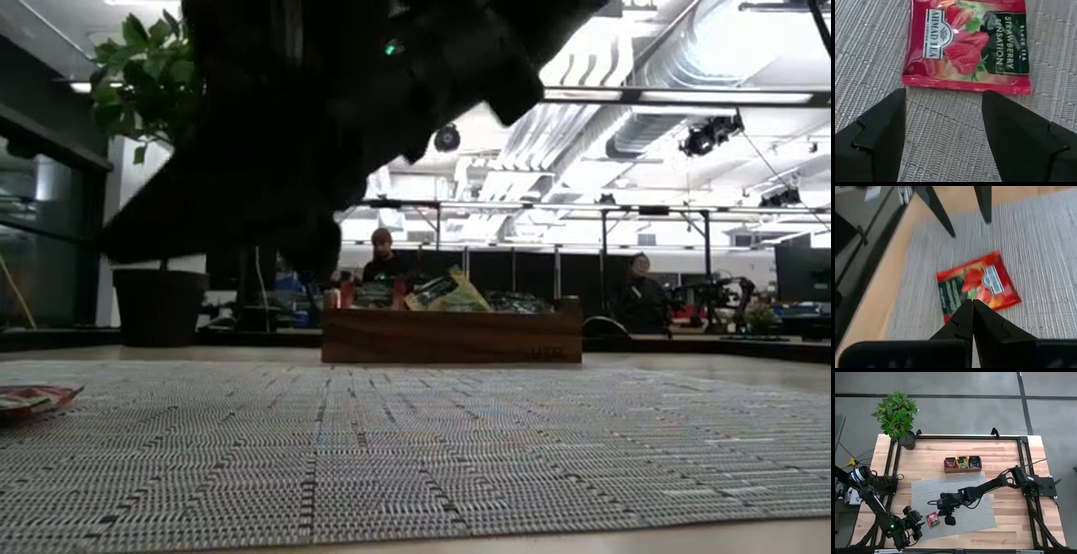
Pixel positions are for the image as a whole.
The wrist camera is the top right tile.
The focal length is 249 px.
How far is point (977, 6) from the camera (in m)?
0.171
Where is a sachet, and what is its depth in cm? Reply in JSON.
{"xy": [966, 51], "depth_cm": 15.9}
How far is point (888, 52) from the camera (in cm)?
15.6
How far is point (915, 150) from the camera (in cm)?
14.0
